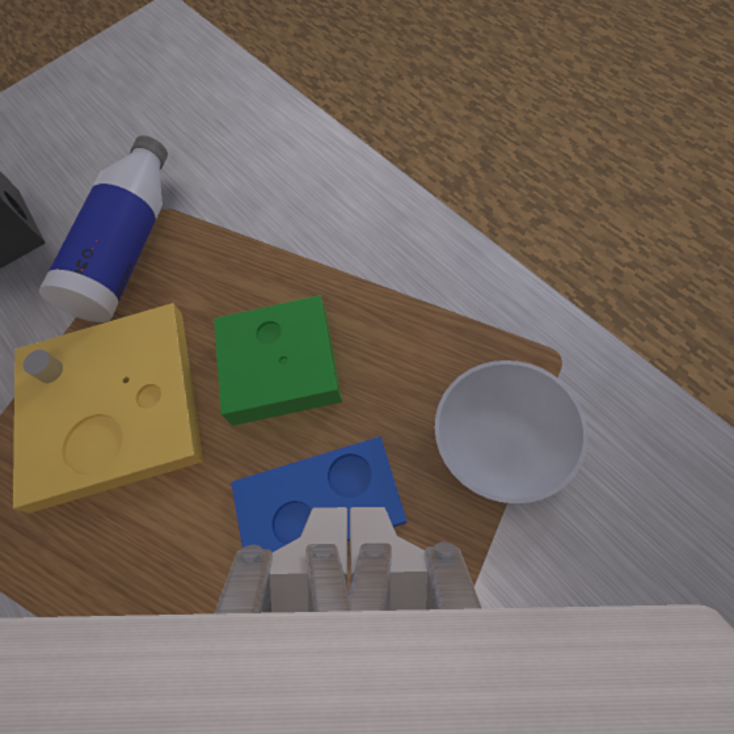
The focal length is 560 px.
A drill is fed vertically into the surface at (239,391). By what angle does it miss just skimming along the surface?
90 deg
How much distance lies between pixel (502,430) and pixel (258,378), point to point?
181 millimetres
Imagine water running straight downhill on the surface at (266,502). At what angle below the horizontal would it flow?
0 deg
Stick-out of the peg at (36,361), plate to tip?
18 millimetres
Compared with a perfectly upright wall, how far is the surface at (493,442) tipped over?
90 deg
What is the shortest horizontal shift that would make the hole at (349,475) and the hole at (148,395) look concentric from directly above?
166 millimetres
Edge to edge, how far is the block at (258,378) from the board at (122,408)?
26 millimetres
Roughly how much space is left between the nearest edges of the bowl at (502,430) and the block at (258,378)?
73 millimetres
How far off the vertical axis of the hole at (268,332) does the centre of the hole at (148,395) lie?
103 millimetres
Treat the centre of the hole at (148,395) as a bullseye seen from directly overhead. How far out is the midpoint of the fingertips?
230 millimetres
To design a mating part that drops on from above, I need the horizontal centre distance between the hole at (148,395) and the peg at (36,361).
89 millimetres
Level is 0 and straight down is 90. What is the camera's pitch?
65 deg
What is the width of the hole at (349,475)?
31 millimetres
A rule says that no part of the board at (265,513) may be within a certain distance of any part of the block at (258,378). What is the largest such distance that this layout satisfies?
37 millimetres
